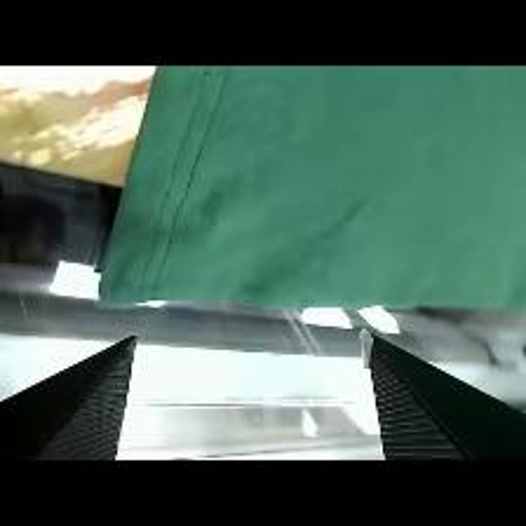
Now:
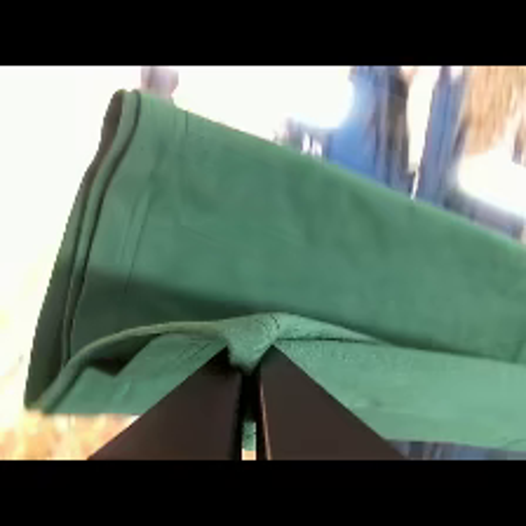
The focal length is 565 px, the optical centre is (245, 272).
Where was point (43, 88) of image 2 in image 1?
out of view
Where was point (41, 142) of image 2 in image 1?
out of view
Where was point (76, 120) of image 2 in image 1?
out of view
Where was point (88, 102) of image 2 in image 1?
out of view
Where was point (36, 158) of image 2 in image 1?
out of view
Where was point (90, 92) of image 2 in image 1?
out of view
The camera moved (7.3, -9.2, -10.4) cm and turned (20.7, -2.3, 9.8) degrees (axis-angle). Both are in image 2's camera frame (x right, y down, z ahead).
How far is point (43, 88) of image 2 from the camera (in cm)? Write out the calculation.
Match in image 1: out of view, so can't triangulate
Depth: about 22.5 cm
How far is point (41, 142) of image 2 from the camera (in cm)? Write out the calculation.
Match in image 1: out of view, so can't triangulate
Depth: about 23.1 cm
